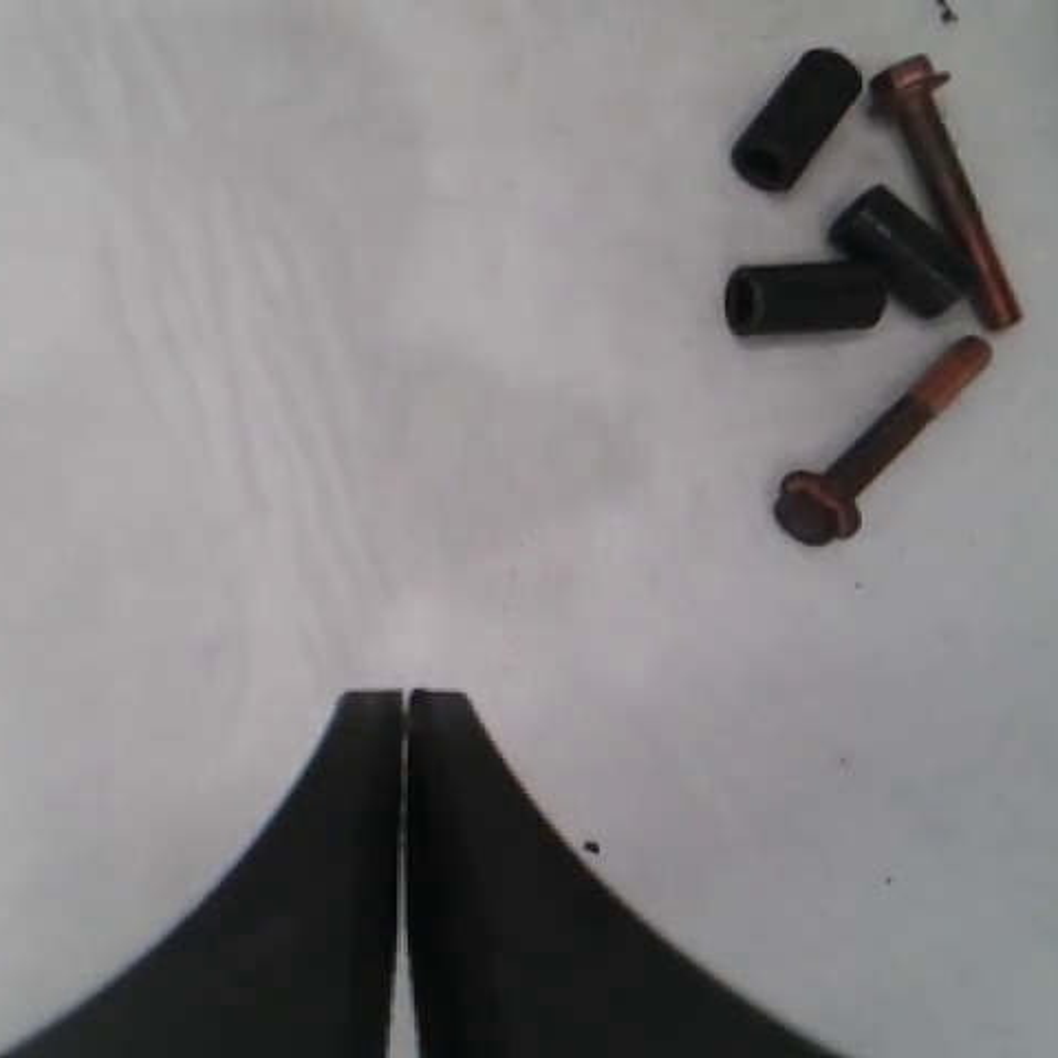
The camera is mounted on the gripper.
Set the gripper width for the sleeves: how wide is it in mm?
17 millimeters

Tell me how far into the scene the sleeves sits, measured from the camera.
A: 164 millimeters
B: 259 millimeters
B: 259 millimeters

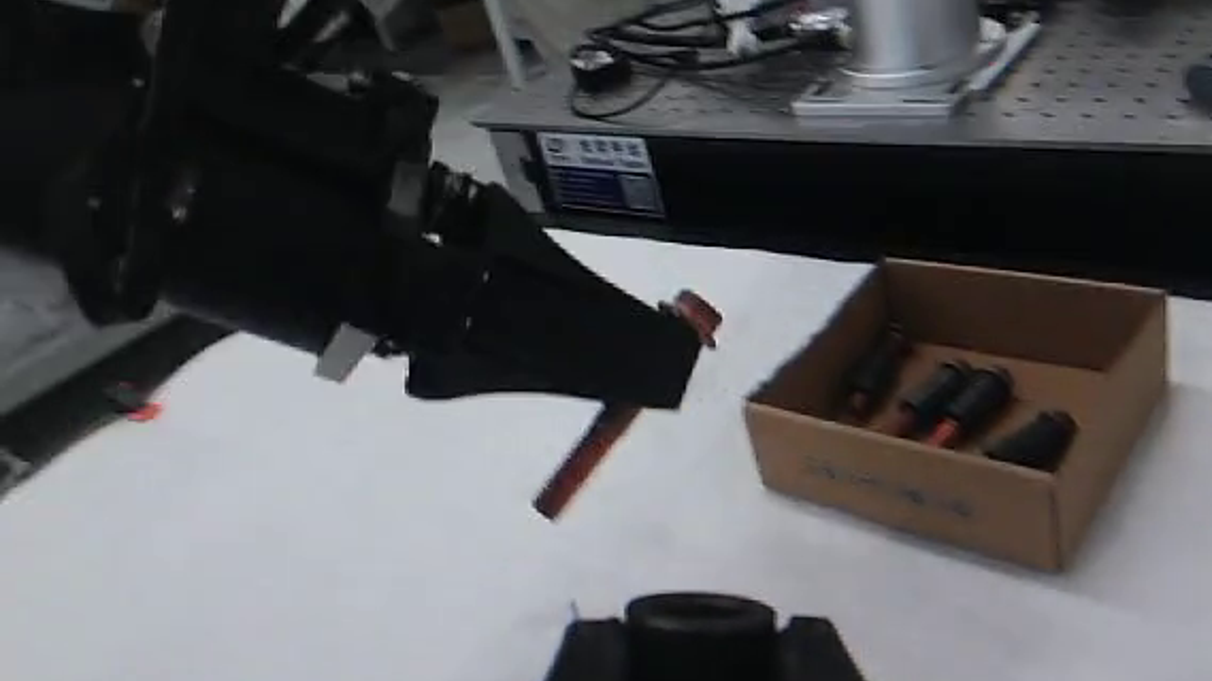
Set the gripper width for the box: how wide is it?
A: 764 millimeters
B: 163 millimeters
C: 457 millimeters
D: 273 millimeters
B: 163 millimeters

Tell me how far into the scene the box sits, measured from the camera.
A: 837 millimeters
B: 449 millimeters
B: 449 millimeters

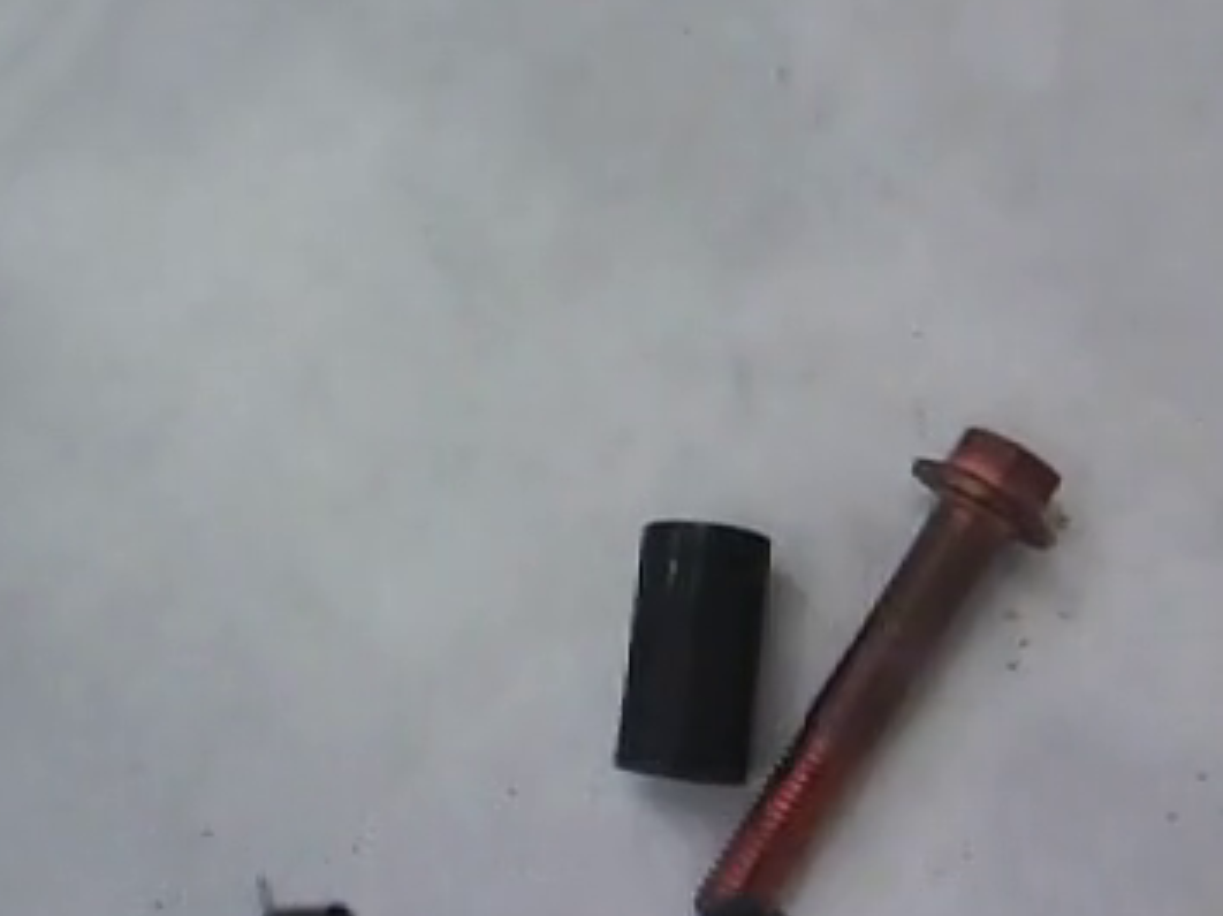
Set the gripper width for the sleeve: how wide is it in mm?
18 millimeters

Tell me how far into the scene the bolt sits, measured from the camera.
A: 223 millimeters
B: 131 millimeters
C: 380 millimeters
A: 223 millimeters

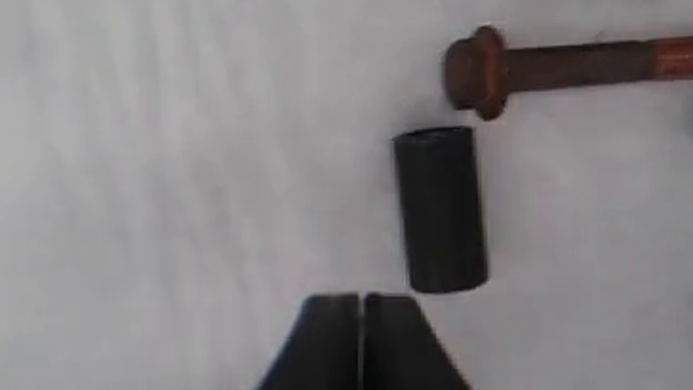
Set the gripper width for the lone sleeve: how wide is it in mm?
17 millimeters

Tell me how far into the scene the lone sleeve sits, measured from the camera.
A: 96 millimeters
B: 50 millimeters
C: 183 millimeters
C: 183 millimeters

